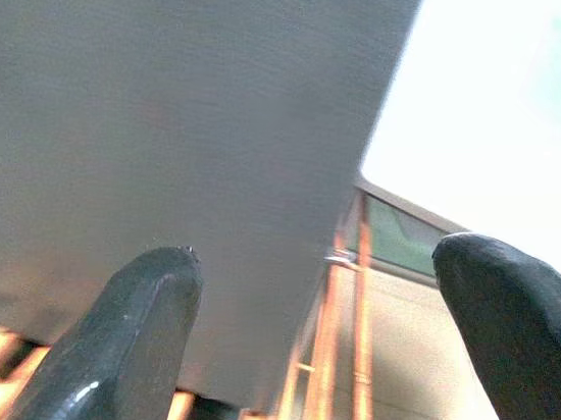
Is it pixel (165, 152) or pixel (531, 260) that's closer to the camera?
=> pixel (531, 260)
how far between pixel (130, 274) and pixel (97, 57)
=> 14.3 cm
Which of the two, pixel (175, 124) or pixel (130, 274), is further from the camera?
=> pixel (175, 124)
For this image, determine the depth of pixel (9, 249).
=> 24.9 cm
